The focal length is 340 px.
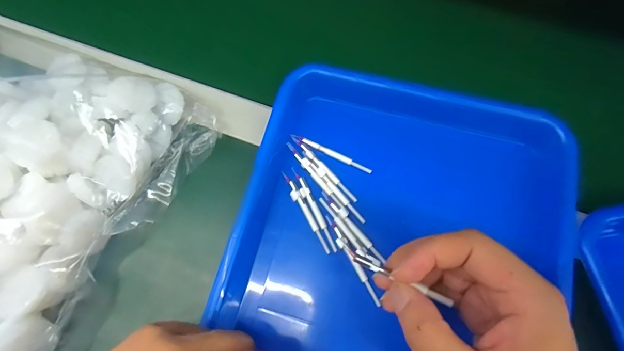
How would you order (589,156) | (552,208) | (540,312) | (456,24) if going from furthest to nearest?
(456,24) > (589,156) > (552,208) > (540,312)

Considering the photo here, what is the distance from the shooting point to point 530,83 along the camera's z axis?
71.2cm

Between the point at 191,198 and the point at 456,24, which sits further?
the point at 456,24

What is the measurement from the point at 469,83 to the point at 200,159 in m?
0.699

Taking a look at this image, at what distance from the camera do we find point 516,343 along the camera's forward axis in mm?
166

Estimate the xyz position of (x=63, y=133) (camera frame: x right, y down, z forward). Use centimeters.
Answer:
(-20.3, -3.4, 27.8)

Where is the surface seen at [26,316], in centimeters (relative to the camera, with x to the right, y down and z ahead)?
(-21.0, 10.4, 24.9)

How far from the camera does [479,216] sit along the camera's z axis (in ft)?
0.984

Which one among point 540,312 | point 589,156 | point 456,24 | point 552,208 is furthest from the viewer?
point 456,24

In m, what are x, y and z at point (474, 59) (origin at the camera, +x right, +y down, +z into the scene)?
(0.369, -0.264, 0.770)

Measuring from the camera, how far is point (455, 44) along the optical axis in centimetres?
77.6

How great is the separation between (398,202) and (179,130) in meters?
0.217

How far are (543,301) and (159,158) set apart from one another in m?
0.285

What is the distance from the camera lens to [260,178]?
0.282 metres

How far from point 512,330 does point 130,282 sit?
0.275 meters

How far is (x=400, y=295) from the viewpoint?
0.192 m

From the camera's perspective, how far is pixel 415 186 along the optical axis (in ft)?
1.088

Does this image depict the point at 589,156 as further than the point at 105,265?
Yes

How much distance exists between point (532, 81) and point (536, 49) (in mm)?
63

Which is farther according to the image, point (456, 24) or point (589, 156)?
point (456, 24)

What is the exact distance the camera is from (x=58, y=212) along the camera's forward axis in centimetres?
25.9

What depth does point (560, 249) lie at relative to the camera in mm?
250

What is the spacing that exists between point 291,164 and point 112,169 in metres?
0.146
